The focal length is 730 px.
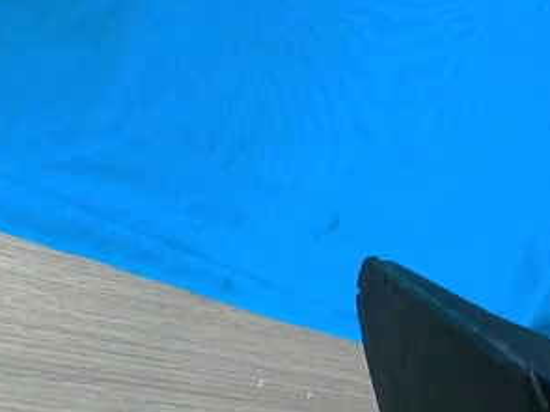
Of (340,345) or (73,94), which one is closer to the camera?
(73,94)

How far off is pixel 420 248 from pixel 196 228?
0.128 meters

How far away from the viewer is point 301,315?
1.131 feet

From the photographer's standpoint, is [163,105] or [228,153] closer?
[163,105]

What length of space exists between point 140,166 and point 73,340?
7.5 cm

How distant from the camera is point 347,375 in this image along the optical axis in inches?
15.10

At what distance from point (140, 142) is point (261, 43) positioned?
58mm

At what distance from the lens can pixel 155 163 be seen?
26.7 cm

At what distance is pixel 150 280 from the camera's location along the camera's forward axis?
0.950 ft

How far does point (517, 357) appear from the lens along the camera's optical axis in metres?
0.096

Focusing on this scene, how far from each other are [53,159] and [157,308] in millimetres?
84

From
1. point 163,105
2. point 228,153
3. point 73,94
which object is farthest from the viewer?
point 228,153

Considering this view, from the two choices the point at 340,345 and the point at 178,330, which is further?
the point at 340,345

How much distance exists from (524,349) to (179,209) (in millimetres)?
197

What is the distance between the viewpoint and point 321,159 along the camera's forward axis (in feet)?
1.019

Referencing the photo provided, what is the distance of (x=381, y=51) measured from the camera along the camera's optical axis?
304 millimetres

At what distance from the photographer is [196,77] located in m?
0.262

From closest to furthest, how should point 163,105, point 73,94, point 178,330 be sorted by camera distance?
1. point 73,94
2. point 163,105
3. point 178,330

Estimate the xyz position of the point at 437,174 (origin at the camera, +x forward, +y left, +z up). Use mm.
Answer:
(353, -73, 15)

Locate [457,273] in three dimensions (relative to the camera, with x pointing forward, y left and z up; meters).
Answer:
(0.393, -0.091, -0.034)

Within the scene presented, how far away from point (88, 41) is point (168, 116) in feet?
0.139

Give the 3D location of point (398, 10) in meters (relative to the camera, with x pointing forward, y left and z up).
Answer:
(0.300, -0.048, 0.078)

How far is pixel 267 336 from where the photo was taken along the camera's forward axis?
0.339 meters
